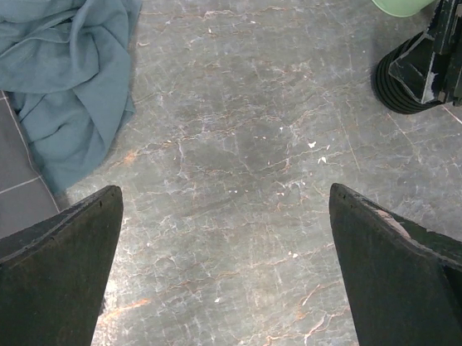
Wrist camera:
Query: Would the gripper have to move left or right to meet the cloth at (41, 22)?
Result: left
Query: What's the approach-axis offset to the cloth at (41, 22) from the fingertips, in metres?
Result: about 0.238 metres
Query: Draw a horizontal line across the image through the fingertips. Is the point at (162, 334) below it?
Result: yes
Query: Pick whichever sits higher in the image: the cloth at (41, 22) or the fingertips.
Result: the cloth at (41, 22)
